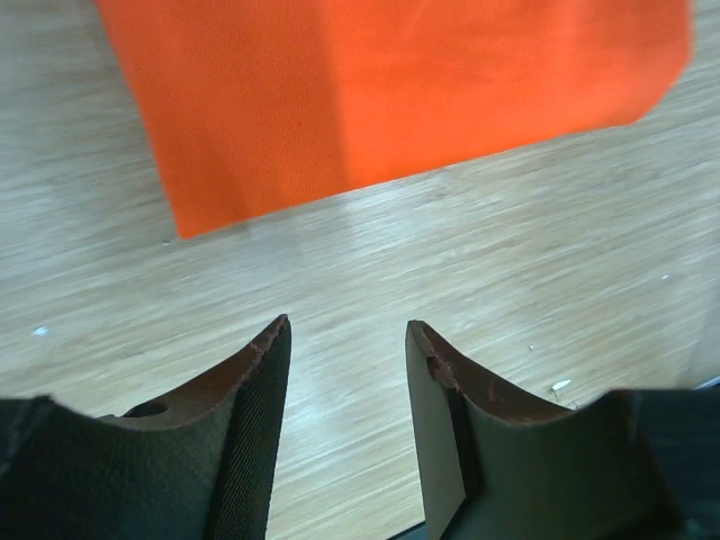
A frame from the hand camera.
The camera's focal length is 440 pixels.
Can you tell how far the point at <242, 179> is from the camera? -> 15.0 cm.
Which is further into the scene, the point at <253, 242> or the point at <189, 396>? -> The point at <253, 242>.
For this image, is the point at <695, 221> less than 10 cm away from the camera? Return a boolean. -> False
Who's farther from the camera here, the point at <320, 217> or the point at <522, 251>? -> The point at <522, 251>.
